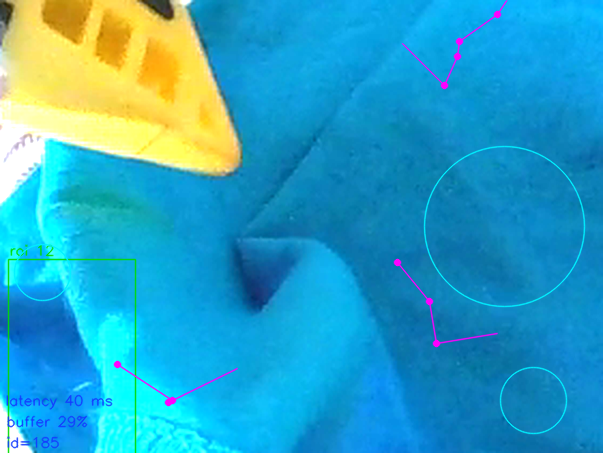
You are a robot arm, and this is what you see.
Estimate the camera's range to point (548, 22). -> 11.2 inches
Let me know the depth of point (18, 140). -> 12.7 inches
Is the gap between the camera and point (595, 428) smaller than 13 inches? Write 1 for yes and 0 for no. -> 1
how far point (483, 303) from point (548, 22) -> 3.7 inches
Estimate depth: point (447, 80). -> 11.2 inches
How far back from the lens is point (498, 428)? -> 9.9 inches
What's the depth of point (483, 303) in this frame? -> 10.4 inches
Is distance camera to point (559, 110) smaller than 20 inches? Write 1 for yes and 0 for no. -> 1
